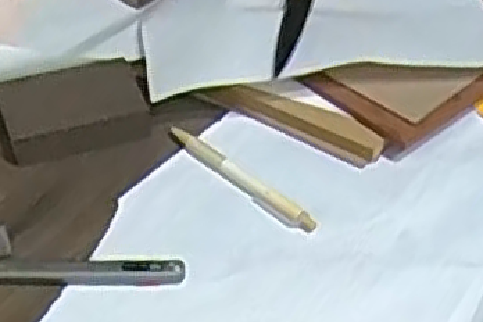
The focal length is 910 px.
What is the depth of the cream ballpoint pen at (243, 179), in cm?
63.6
